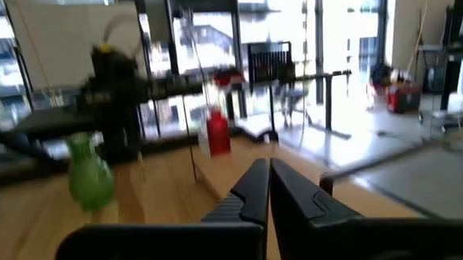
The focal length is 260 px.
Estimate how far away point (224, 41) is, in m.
3.63
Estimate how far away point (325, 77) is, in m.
3.15
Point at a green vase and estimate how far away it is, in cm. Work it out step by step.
Position in the image: (90, 176)
Endpoints: (86, 134), (94, 210)
Size in pixels = sqrt((94 - 86)^2 + (210 - 134)^2) = 76 px
Real size: about 14.2 cm
Distance from the camera = focal length * real size / size in pixels = 260 * 14.2 / 76 = 48.6 cm
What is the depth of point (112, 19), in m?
2.62
